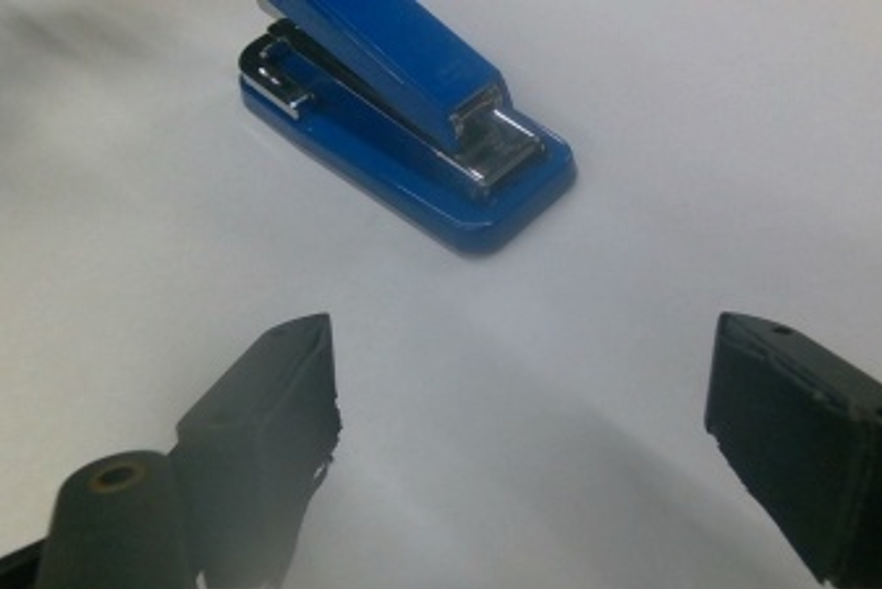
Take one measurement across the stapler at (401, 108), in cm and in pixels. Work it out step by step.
Real span ≈ 5.5 cm
Edges: (350, 179), (455, 35)
Span in pixels = sqrt((455 - 350)^2 + (179 - 35)^2) = 178 px
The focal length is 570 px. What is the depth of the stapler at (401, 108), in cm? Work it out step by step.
Distance = focal length * real span / span in pixels = 570 * 5.5 / 178 = 17.6 cm
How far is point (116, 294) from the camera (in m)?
0.175
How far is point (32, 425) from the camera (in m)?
0.154
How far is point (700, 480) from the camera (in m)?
0.128
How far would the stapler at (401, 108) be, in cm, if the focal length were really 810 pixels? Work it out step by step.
Distance = focal length * real span / span in pixels = 810 * 5.5 / 178 = 25.0 cm
